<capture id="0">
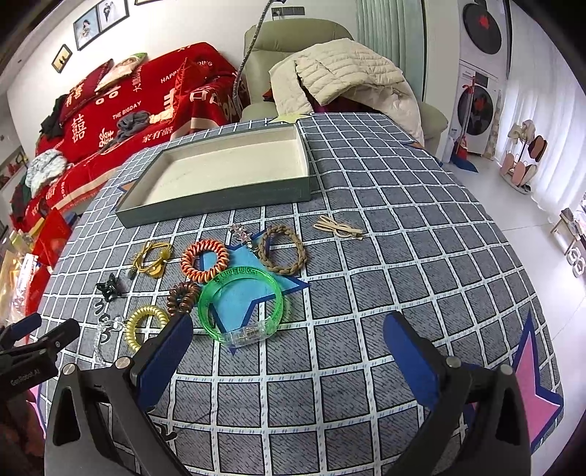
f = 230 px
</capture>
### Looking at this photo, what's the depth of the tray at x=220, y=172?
Close to 349 mm.

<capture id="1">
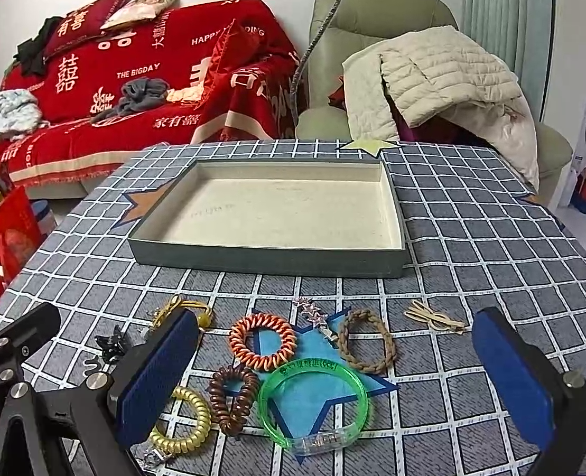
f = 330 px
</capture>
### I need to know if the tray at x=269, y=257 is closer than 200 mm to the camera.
No

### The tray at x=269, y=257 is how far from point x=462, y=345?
Somewhere around 191 mm.

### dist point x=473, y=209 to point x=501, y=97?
My estimate is 561 mm.

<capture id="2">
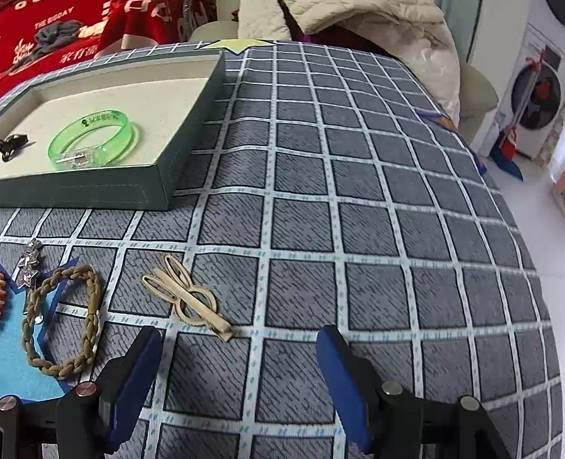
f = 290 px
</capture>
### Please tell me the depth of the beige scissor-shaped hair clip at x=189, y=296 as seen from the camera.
The depth is 128 mm.

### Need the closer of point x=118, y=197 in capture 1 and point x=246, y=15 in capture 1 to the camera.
Closer: point x=118, y=197 in capture 1

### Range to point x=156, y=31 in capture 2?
It's roughly 720 mm from the lens.

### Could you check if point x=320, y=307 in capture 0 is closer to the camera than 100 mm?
No

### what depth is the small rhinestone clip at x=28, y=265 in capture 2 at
It's about 122 mm away.

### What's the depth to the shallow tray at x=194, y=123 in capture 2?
Somewhere near 189 mm.

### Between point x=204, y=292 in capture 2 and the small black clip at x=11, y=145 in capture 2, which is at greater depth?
I'd go with the small black clip at x=11, y=145 in capture 2.

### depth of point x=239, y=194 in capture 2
Estimated at 173 mm.

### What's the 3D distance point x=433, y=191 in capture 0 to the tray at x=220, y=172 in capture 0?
Just about 338 mm.

